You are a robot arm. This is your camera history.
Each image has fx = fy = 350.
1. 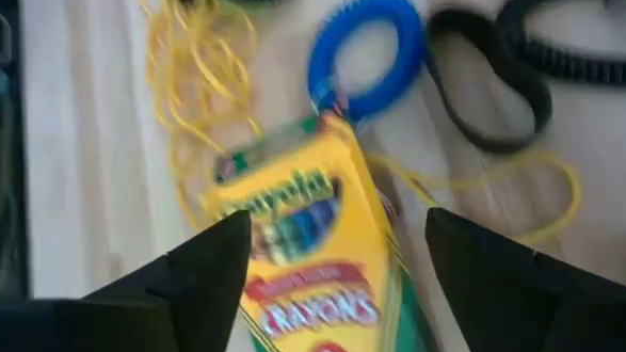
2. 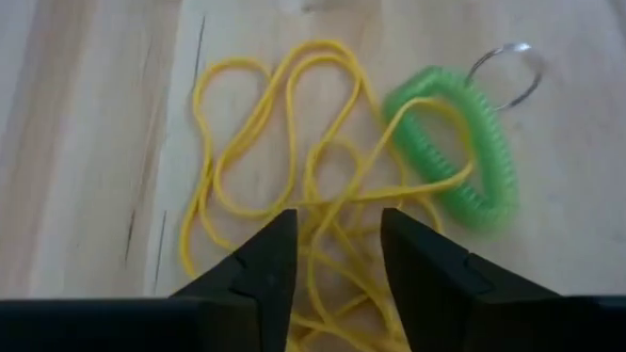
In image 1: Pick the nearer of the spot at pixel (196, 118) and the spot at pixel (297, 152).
the spot at pixel (297, 152)

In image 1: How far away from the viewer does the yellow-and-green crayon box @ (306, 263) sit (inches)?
approx. 6 inches

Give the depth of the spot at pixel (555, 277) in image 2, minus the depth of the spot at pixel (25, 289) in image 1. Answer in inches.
-6 inches

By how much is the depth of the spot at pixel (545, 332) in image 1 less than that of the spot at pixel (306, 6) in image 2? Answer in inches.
4 inches

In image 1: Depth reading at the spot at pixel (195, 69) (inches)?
approx. 8 inches

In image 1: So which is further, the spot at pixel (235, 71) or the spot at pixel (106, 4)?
the spot at pixel (106, 4)

